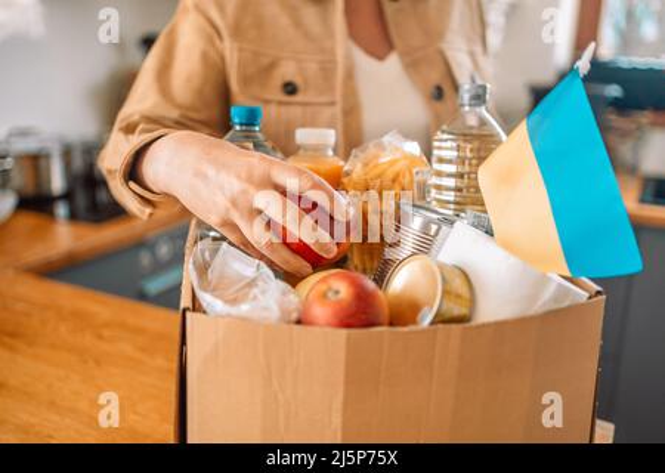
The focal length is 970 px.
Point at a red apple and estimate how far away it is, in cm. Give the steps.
Location: (346, 302)
Edge pixels: (305, 302), (386, 303)
Size in the image = √((386 − 305)² + (303 − 302)²) = 81 px
Real size ≈ 6.8 cm
Distance from the camera = focal length × real size / size in the image = 970 × 6.8 / 81 = 81.4 cm
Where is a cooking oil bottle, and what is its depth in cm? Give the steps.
Location: (463, 154)
Edge pixels: (448, 215), (481, 84)
Size in the image = √((481 − 448)² + (215 − 84)²) = 135 px
Real size ≈ 14.6 cm
Distance from the camera = focal length × real size / size in the image = 970 × 14.6 / 135 = 104.9 cm
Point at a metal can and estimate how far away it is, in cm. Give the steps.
Location: (427, 293)
Edge pixels: (383, 287), (472, 299)
Size in the image = √((472 − 383)² + (299 − 287)²) = 90 px
Real size ≈ 7.8 cm
Distance from the camera = focal length × real size / size in the image = 970 × 7.8 / 90 = 84.1 cm
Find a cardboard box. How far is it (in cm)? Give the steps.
Location: (392, 380)
Edge pixels: (182, 380), (596, 377)
Size in the image = √((596 − 182)² + (380 − 377)²) = 414 px
Real size ≈ 32.9 cm
Distance from the camera = focal length × real size / size in the image = 970 × 32.9 / 414 = 77.1 cm
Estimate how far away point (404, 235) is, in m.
0.945
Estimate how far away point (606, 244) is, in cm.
81.8
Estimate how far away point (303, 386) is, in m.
0.762
